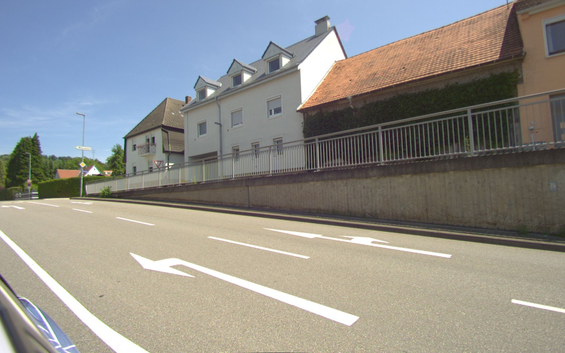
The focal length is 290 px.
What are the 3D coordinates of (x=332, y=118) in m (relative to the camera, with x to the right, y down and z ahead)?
(3.29, -3.32, 17.61)

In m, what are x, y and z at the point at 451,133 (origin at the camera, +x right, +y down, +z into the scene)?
(8.16, -1.91, 13.84)

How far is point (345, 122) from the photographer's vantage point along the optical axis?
17115 millimetres

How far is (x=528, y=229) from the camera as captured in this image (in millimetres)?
6761

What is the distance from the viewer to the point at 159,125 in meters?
30.5

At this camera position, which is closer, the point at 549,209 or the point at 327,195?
the point at 549,209

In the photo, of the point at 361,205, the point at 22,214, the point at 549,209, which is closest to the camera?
the point at 549,209

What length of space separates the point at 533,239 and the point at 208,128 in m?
23.3

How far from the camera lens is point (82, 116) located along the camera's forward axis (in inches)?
1166

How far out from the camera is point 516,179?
277 inches

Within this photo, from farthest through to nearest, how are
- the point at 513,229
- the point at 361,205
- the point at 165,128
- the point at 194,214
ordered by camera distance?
the point at 165,128 → the point at 194,214 → the point at 361,205 → the point at 513,229

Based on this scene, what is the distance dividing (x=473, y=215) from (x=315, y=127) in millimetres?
11841

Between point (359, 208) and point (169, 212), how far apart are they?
8788 mm

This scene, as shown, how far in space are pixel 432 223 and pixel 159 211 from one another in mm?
11894

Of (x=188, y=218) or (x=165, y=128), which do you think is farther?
(x=165, y=128)

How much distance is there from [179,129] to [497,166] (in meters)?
29.7

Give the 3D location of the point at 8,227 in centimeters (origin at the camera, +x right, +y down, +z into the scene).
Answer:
(-899, 167, 978)

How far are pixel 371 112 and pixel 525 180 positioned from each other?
9978mm

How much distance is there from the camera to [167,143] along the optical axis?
99.4ft

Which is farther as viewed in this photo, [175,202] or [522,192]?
[175,202]

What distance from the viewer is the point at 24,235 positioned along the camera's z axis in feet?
26.7

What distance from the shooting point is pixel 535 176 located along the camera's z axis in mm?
6815

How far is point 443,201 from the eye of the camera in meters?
8.02
